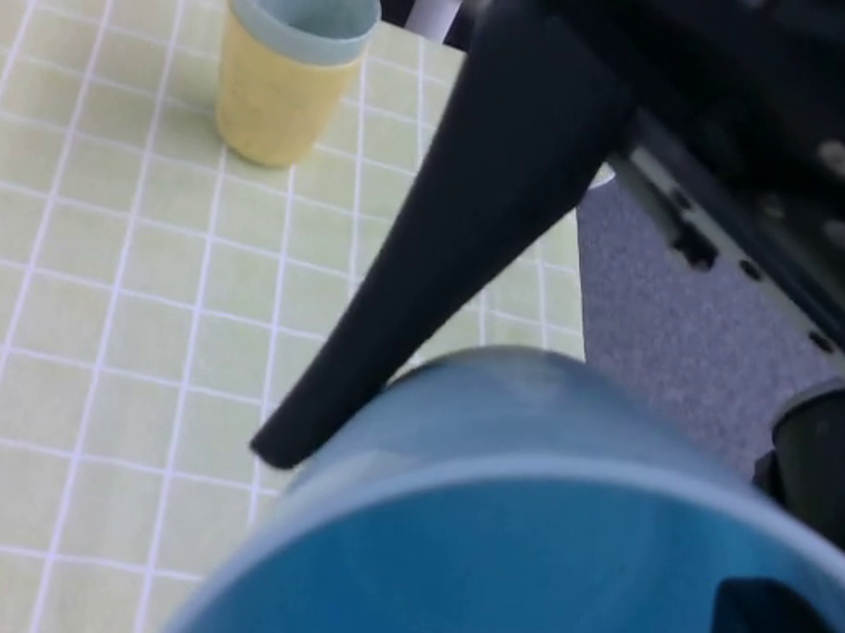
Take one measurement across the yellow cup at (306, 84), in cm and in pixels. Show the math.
Actual size ~ 8.2 cm
Endpoints: (217, 84), (356, 84)
Size in pixels = 356 - 217 = 139 px
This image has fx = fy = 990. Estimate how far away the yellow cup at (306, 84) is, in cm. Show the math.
Depth = focal length * actual size / size in pixels = 990 * 8.2 / 139 = 58.4 cm
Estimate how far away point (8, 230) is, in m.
0.52
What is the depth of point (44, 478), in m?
0.45
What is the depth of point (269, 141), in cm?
59.9
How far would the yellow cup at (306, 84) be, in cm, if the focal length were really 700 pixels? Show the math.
Depth = focal length * actual size / size in pixels = 700 * 8.2 / 139 = 41.3 cm
